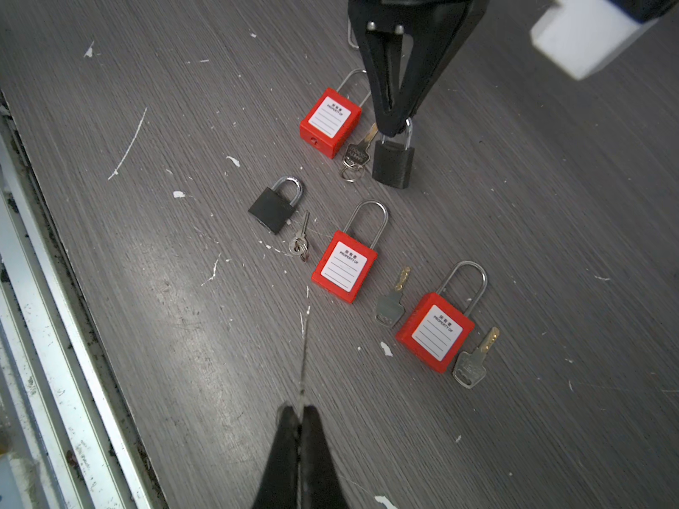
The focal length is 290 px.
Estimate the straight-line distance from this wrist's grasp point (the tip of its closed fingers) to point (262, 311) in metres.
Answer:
0.159

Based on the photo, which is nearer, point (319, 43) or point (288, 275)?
point (288, 275)

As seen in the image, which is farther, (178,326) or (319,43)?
(319,43)

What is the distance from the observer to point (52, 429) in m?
0.206

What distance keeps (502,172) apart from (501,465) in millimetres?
228

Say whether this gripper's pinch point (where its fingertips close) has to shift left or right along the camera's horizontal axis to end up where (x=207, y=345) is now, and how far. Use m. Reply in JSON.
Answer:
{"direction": "left", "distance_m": 0.100}

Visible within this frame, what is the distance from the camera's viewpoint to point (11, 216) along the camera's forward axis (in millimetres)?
234

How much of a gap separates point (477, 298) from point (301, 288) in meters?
0.148

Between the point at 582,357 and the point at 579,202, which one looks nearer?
the point at 582,357

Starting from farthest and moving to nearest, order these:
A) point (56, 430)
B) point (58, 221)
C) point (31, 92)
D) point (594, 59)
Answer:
point (31, 92)
point (58, 221)
point (56, 430)
point (594, 59)

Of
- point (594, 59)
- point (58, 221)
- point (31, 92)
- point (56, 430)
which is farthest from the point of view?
point (31, 92)

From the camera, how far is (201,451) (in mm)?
217

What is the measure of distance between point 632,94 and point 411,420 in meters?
0.350

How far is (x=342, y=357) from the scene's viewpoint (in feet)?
0.793

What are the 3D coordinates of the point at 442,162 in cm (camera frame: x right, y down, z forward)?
(9.3, -8.0, 28.3)

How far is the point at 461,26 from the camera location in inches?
6.68

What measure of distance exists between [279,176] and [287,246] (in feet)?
0.214

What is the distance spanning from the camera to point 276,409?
229 millimetres

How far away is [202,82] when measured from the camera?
0.916 ft

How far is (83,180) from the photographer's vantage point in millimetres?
249

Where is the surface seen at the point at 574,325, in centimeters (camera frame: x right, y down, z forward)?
(19.0, 5.5, 26.5)

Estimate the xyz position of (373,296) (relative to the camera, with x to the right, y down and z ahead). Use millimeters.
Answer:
(27, 34, 254)

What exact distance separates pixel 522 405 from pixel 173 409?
0.926 ft

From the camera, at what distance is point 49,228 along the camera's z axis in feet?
0.793

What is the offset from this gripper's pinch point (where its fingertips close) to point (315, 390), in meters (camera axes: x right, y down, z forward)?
(-0.006, 0.054, 0.142)

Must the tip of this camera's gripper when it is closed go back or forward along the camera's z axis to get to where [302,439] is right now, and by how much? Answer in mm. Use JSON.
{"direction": "back", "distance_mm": 18}

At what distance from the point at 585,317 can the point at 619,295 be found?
0.035 meters
